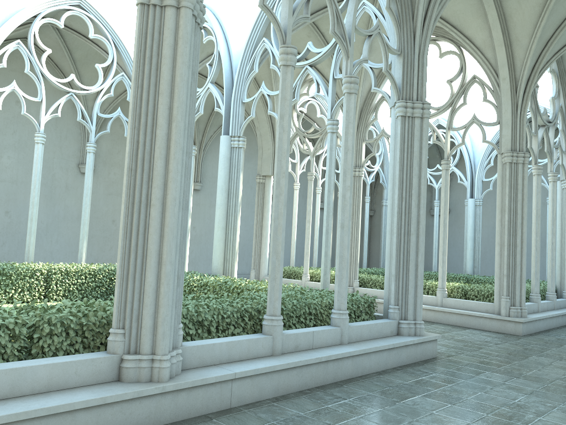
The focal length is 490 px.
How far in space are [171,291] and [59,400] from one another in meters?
1.23

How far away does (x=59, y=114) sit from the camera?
40.5 feet

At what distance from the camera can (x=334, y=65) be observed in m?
9.26

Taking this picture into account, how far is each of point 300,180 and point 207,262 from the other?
6.89 meters

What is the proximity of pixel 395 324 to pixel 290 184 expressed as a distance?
17.1m

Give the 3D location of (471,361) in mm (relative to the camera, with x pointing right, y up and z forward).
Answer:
(2956, -2331, 7699)

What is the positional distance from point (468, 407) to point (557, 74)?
11923 millimetres

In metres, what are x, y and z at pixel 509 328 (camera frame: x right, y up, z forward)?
(4.98, -2.55, 10.75)

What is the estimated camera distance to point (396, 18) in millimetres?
7886

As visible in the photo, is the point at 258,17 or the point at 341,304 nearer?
the point at 341,304

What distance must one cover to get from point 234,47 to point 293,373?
8713mm

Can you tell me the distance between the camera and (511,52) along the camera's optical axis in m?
11.1

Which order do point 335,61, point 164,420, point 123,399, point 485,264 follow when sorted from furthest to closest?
point 485,264 > point 335,61 > point 164,420 > point 123,399

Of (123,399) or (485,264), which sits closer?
(123,399)

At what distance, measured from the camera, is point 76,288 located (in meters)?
11.5

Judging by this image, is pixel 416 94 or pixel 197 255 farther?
pixel 197 255

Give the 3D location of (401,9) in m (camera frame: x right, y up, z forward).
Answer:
(1.93, 3.30, 7.96)

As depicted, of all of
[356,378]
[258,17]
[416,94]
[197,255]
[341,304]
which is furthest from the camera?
[197,255]

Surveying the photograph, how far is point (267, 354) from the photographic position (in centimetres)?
563

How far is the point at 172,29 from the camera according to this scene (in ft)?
15.1

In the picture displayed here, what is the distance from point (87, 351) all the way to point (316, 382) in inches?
104

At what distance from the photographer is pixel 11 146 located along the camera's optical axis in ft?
50.3

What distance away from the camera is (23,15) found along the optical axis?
38.2ft
